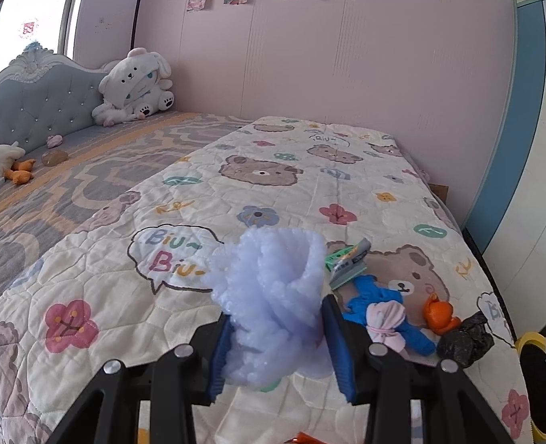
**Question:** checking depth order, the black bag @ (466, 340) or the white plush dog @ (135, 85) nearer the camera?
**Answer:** black bag

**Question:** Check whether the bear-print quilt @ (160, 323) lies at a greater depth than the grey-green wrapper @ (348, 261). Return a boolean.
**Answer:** False

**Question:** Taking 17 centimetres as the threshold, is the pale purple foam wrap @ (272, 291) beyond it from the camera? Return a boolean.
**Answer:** False

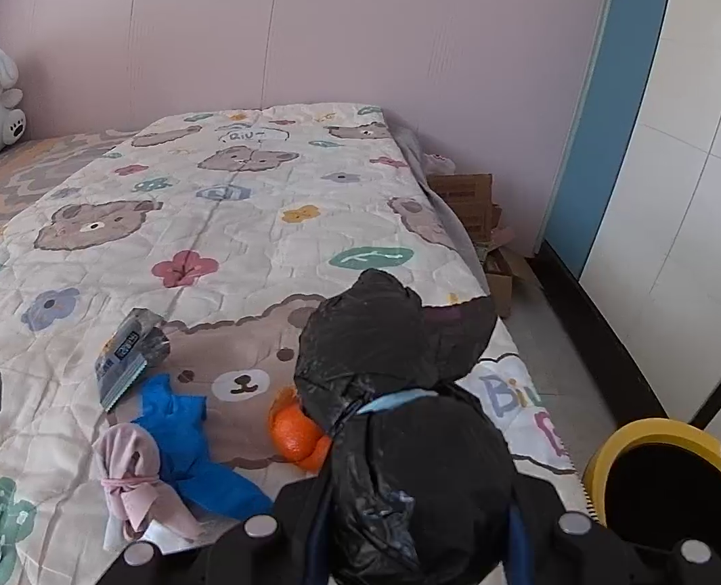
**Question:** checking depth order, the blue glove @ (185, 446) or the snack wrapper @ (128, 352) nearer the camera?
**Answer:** blue glove

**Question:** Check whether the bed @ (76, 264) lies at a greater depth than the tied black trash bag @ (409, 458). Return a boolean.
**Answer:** True

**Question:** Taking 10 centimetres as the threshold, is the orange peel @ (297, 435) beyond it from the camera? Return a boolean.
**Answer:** True

